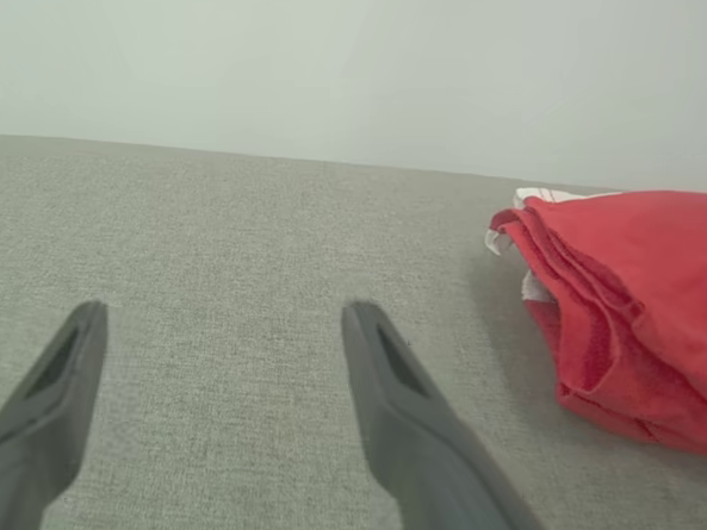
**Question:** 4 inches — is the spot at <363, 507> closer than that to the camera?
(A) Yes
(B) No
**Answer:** B

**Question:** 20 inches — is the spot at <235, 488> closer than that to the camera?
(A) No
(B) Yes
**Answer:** B

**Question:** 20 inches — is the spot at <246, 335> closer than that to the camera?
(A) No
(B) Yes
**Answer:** B

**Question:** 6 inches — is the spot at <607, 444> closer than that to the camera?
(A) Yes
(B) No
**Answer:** B

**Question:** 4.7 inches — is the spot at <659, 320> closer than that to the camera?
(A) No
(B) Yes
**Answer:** A

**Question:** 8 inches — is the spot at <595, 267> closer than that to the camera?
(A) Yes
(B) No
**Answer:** B

